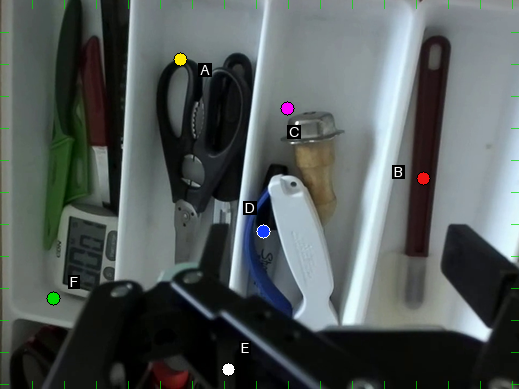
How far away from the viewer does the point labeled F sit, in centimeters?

34.1

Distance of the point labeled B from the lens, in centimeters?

30.2

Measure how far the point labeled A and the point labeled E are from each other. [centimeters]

25.4

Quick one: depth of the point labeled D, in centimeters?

31.6

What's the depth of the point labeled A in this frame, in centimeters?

30.0

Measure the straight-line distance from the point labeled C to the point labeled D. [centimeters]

9.9

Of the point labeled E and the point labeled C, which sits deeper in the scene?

point labeled C

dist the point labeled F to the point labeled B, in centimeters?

32.0

